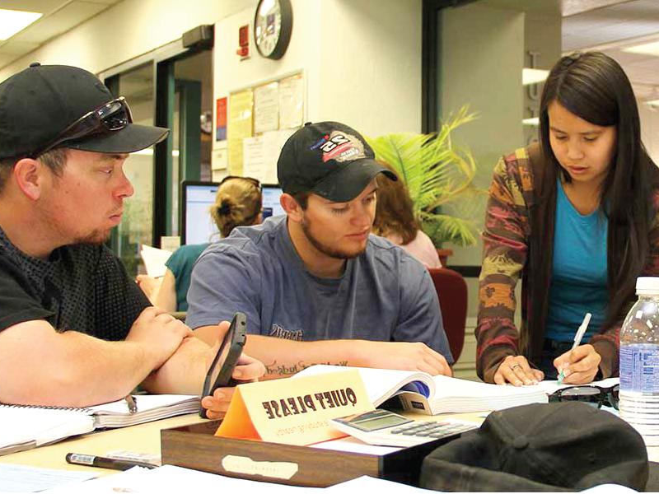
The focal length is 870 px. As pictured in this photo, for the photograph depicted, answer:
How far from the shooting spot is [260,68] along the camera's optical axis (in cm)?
491

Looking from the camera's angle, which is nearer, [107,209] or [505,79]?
[107,209]

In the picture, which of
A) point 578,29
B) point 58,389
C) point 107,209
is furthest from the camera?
point 578,29

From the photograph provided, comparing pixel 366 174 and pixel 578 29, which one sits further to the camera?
pixel 578 29

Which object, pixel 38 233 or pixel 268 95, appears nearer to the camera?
pixel 38 233

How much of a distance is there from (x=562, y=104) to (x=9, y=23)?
22.3ft

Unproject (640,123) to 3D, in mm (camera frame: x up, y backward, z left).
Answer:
(264, -1862, -668)

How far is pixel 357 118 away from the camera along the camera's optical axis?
4557 millimetres

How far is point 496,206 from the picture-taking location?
2.00 metres

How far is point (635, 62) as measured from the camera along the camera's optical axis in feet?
14.2

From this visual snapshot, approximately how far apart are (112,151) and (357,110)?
10.1 ft

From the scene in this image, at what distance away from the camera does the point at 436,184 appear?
4.28 meters

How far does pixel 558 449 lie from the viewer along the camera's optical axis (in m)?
0.80

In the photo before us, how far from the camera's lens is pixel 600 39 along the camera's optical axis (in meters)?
4.16

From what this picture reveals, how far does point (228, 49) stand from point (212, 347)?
3.91 metres

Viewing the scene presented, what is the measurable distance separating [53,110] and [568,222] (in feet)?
3.65

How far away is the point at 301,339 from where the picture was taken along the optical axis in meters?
1.88

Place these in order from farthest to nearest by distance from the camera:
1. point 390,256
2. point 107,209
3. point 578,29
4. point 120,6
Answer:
point 120,6 > point 578,29 > point 390,256 > point 107,209

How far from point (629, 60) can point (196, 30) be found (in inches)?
104

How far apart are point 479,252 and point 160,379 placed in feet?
10.6

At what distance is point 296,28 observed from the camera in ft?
15.1

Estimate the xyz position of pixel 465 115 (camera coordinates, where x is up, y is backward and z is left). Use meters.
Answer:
(0.70, -4.61, -0.72)

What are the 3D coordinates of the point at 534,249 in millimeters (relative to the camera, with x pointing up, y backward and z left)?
(-6, -1940, -457)
